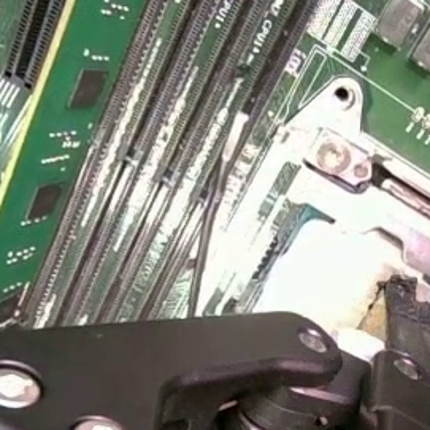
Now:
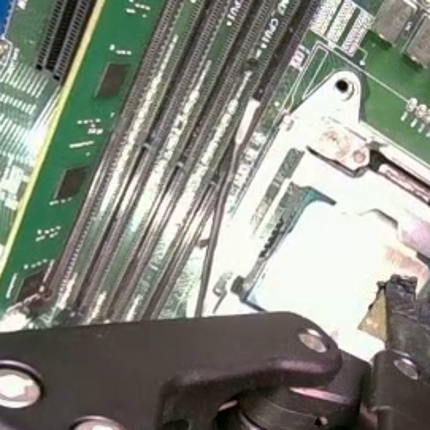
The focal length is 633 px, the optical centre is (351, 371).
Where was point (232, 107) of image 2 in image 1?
[222, 116]
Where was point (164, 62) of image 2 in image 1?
[146, 68]
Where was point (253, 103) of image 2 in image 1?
[241, 117]
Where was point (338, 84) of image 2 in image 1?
[338, 92]
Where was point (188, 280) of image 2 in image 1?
[175, 302]
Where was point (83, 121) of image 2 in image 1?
[56, 133]
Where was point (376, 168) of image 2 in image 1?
[379, 184]
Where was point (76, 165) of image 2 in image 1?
[50, 182]
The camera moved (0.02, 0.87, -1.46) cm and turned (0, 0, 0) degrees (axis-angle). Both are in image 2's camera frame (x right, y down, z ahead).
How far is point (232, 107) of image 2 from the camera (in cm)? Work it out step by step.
In image 1: (222, 116)
Lens distortion: small
Without the rotation = (222, 116) rotated by (0, 0, 0) degrees = (222, 116)
Disparity in x = 222 − 232 = -10 px
Pixels from centre = 222 − 351 = -129 px
Depth = (focal length × move right − pixels from centre × move ahead) / disparity = (633 × 0.02 − (-129) × (-1.46)) / (-10) = (12.66 − 188.34) / (-10) = -175.68 / (-10) = 17.6 cm
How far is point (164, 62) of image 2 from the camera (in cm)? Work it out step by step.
In image 1: (146, 68)
Lens distortion: small
Without the rotation = (146, 68) rotated by (0, 0, 0) degrees = (146, 68)
Disparity in x = 146 − 164 = -18 px
Pixels from centre = 146 − 351 = -205 px
Depth = (focal length × move right − pixels from centre × move ahead) / disparity = (633 × 0.02 − (-205) × (-1.46)) / (-18) = (12.66 − 299.3) / (-18) = -286.64 / (-18) = 15.9 cm
